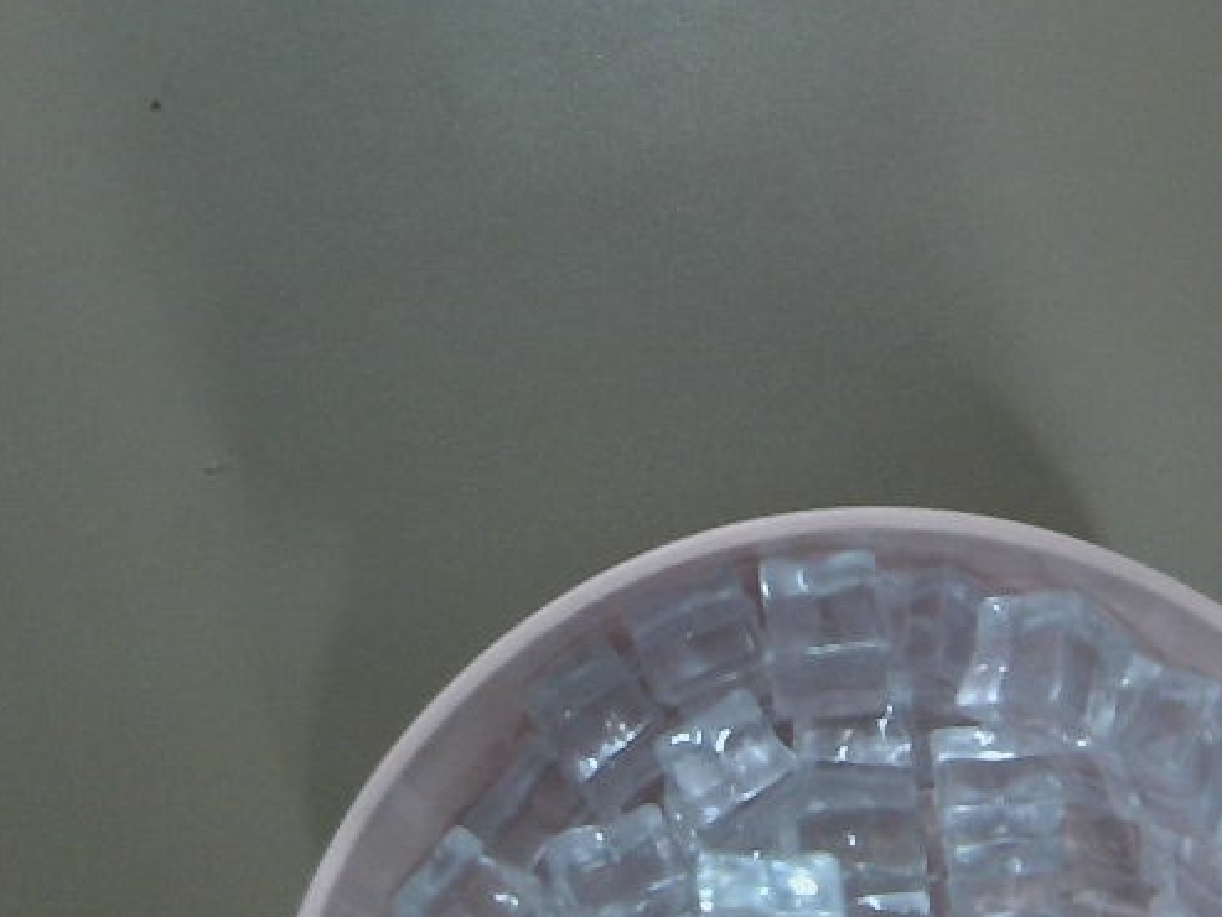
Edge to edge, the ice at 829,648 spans 2.2 centimeters.
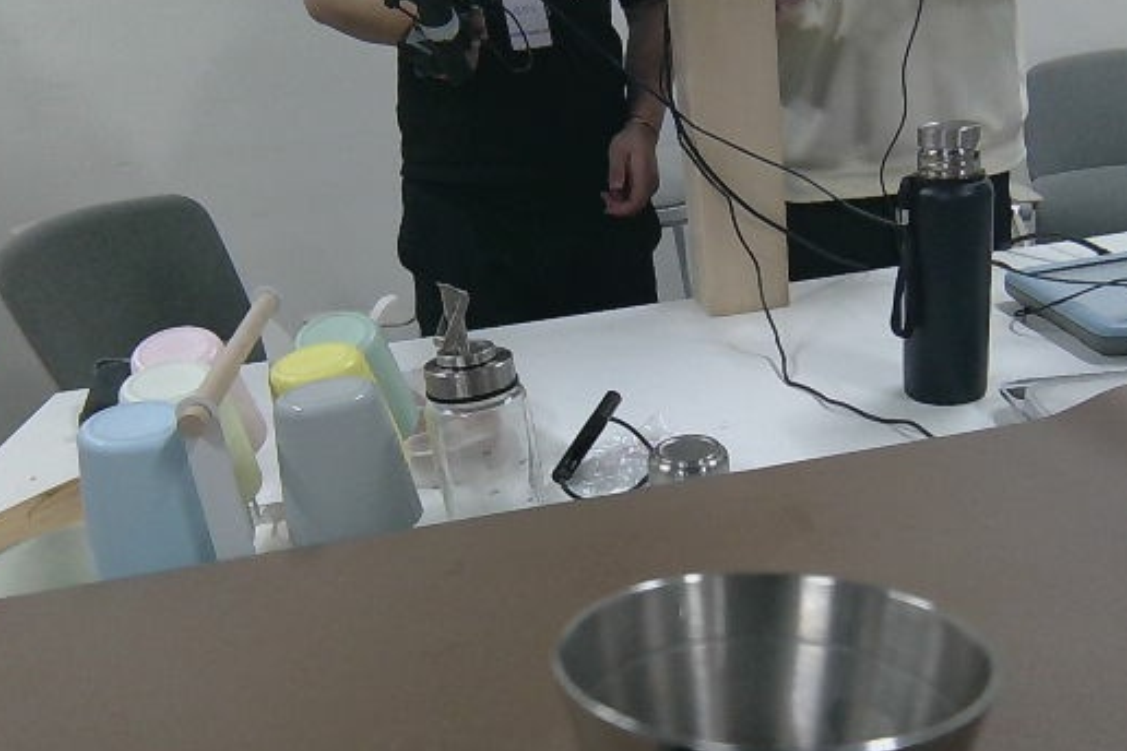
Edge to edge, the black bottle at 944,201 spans 6.8 centimeters.
